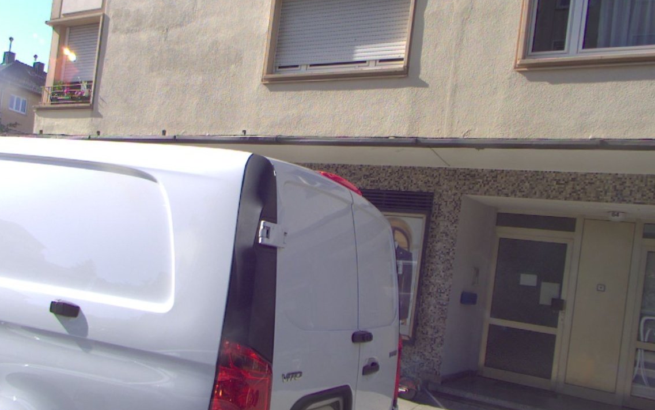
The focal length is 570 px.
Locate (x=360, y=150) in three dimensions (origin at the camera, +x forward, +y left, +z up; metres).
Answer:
(7.36, -0.40, 0.65)

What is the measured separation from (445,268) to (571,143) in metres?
2.02

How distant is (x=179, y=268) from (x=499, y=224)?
7545mm

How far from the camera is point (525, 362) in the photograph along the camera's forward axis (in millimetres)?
8333

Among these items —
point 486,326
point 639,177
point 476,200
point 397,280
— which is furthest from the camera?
point 486,326

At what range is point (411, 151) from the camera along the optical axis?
707 cm

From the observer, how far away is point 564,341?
26.8 ft

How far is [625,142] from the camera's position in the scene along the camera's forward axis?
598 cm

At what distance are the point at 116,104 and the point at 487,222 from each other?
6766 mm

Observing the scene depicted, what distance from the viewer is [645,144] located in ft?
19.3

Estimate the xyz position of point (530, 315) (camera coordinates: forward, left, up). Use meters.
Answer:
(8.38, -2.83, -1.52)

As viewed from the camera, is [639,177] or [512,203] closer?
[639,177]

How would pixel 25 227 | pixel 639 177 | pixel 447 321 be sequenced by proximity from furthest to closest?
pixel 447 321 > pixel 639 177 > pixel 25 227

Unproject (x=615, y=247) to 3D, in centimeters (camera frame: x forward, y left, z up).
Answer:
(812, -378, -57)

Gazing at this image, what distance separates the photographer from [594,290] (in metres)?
8.14

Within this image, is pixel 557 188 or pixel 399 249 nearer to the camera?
pixel 399 249

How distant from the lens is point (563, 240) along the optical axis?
27.4 ft

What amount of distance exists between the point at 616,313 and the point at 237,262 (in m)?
7.65

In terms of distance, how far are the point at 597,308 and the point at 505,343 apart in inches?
49.3

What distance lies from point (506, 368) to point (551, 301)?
3.60 ft

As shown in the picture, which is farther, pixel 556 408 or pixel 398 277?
pixel 556 408

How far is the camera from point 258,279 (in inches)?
66.8

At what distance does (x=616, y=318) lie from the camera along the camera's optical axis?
799cm
